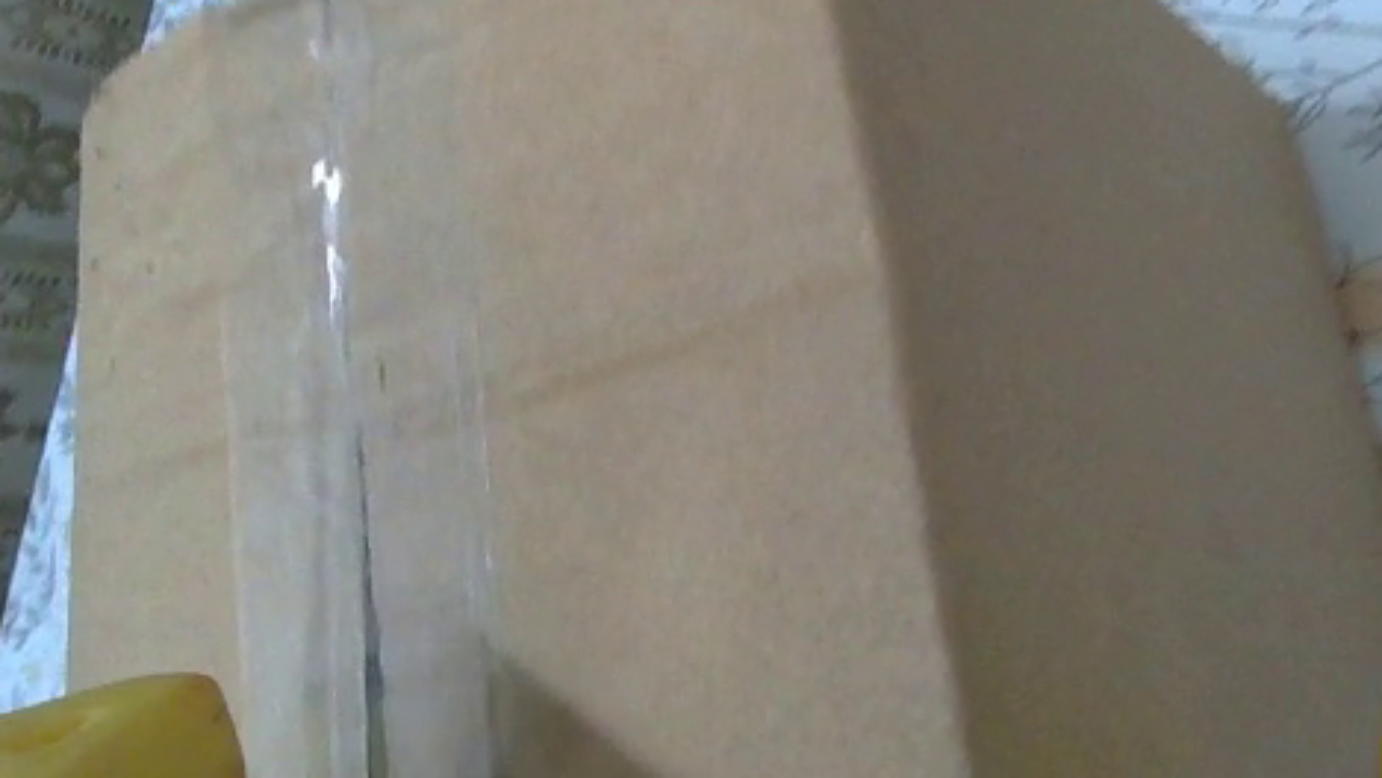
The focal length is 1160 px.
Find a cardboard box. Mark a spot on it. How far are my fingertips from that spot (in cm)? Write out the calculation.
Where the fingertips would meet: pixel (812, 726), depth ≈ 9.3 cm
Cardboard box: pixel (714, 231), depth ≈ 9.2 cm
Ahead = object depth - fingertip depth = 9.2 - 9.3 = -0.1 cm
Right of the fingertips ≈ -0.8 cm
Down from the fingertips ≈ -4.0 cm
Distance = √(ahead² + right² + down²) = √((-0.1)² + (-0.8)² + (-4.0)²) = 4.1 cm
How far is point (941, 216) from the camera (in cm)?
9.1
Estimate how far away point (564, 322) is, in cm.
10.0
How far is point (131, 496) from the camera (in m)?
0.142
